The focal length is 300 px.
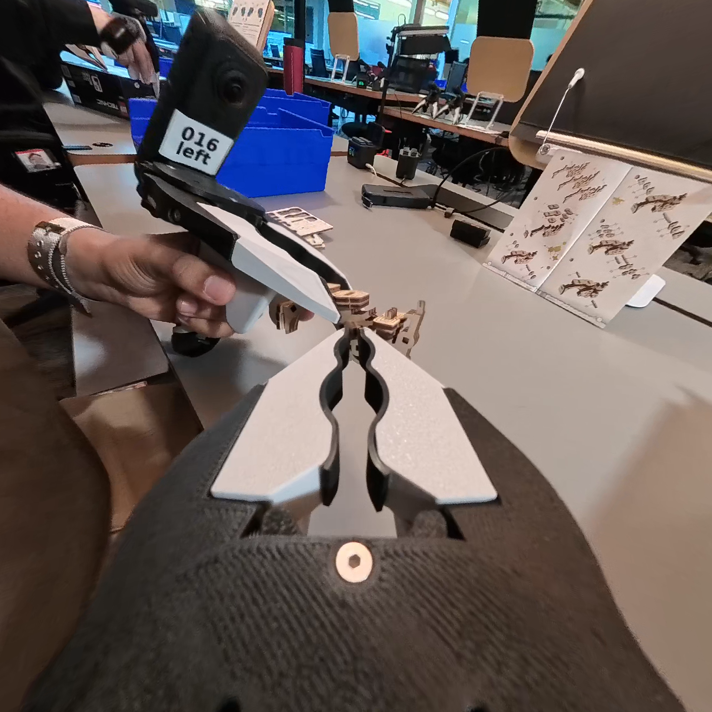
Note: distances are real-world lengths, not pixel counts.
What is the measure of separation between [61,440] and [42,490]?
3.6cm

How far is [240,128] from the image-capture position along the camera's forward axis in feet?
0.666

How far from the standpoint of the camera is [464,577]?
48 mm

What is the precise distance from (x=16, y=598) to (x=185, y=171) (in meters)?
0.248

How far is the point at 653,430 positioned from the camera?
0.837 feet

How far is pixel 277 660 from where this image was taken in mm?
40

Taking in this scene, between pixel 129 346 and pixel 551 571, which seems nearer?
pixel 551 571

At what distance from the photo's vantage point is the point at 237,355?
260 mm

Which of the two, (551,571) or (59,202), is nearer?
(551,571)

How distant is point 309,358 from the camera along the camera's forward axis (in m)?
0.108

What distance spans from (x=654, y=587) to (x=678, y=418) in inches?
6.78

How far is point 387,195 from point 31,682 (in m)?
0.658

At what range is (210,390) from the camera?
0.759 feet

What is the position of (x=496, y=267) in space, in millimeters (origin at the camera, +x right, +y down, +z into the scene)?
(205, -129, 436)

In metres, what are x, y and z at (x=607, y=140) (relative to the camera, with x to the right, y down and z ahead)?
(0.305, -0.262, 0.363)

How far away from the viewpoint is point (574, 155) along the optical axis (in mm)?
375

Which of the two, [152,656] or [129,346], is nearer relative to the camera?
[152,656]

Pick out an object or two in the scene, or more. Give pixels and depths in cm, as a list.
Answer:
- blue bin [277,154]: 49.9 cm
- wooden parts sheet [300,221]: 44.5 cm
- standing instruction sheet [597,239]: 36.3 cm
- model [391,319]: 15.3 cm
